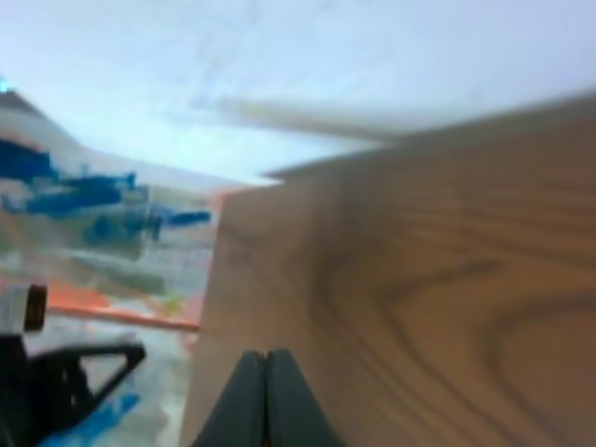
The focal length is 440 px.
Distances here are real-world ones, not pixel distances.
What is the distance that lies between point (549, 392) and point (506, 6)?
0.493 feet

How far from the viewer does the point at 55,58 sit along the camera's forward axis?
39.5 cm

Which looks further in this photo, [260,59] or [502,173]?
[260,59]

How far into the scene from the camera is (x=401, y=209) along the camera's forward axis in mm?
312

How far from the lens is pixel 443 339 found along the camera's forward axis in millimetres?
248

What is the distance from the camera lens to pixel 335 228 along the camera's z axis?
0.405 m

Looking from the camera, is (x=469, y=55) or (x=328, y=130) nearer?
(x=469, y=55)

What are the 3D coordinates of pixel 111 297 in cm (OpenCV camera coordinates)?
(-51.5, 20.5, 115.9)

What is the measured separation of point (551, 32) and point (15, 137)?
124.1 cm

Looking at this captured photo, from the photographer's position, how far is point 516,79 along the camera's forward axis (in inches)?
7.95

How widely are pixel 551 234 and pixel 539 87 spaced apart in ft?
0.217

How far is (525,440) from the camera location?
19.2 cm

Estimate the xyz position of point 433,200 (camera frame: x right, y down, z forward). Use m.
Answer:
(0.084, -0.015, 0.280)

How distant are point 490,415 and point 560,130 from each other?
0.134m

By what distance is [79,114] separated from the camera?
65.9cm

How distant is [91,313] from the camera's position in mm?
1147

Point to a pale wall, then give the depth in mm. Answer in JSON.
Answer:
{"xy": [371, 51], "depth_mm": 218}
